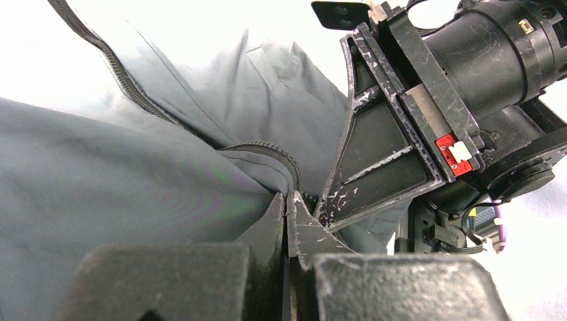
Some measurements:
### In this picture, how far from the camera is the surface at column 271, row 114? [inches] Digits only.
13

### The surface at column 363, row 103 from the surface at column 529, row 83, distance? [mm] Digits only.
79

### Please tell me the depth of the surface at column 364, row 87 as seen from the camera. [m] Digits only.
0.17

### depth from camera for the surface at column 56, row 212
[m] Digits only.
0.18

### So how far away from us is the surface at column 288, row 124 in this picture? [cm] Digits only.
34

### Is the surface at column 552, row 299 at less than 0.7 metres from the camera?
Yes.

